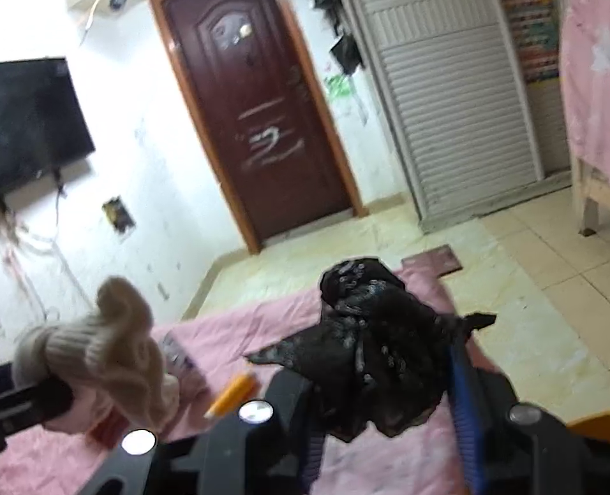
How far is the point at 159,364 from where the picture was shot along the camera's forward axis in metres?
0.139

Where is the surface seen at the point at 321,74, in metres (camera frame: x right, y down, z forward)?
(0.072, -1.114, 2.377)

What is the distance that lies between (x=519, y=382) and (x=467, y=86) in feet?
4.861

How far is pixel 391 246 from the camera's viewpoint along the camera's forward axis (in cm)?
215.7

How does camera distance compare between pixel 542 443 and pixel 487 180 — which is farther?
pixel 487 180

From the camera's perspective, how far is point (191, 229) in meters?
2.762

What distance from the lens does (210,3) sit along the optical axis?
231.9 centimetres

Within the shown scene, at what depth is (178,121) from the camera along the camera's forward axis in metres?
2.572

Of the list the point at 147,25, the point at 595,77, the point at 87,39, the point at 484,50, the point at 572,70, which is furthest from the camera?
the point at 147,25

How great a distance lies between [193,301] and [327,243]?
3.124 ft

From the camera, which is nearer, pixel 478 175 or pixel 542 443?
pixel 542 443

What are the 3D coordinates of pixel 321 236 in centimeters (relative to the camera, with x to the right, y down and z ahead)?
(11.1, -7.5, 270.9)

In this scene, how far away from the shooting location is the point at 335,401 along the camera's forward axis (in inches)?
3.80

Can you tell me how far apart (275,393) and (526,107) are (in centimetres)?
218.7

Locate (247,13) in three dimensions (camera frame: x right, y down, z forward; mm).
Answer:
(-470, -1591, 2358)

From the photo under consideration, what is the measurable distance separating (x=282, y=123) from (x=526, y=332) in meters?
2.078

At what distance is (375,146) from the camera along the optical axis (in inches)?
100.04

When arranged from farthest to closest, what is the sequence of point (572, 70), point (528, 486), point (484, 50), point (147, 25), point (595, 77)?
point (147, 25), point (484, 50), point (572, 70), point (595, 77), point (528, 486)

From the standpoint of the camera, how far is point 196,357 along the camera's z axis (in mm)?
403

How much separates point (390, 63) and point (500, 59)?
589 millimetres

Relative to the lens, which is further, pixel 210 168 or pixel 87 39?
pixel 210 168

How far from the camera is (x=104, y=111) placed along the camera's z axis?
2.026m

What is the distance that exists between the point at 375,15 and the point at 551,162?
1303 millimetres
